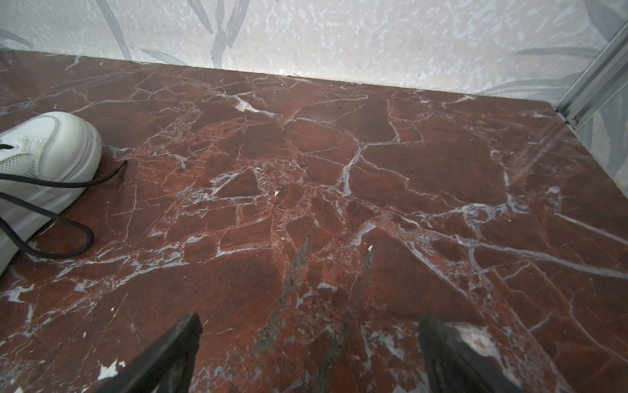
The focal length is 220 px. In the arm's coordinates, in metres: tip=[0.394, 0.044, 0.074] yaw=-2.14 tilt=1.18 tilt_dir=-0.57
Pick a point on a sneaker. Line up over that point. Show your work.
Sneaker: at (51, 149)
Going straight down, the gripper lands at: (305, 352)
Offset right in the picture ≈ -0.229 m
Offset up in the picture ≈ 0.142 m
Picture right, in the arm's axes = (cos(yaw), sin(yaw)) = (cos(-2.14), sin(-2.14)) = (-0.539, -0.842)
Picture up, in the arm's axes = (-sin(yaw), cos(yaw)) = (0.842, -0.539)
Move = offset right × picture right + offset up × picture up = -0.229 × (-0.539, -0.842) + 0.142 × (0.842, -0.539) = (0.243, 0.116) m
Target = tip + move = (0.394, 0.044) + (0.243, 0.116) = (0.637, 0.160) m
Length of the move = √(0.243² + 0.116²) = 0.269 m
Lined up before moving (within 0.02 m)? 0.269 ≥ 0.02, so no
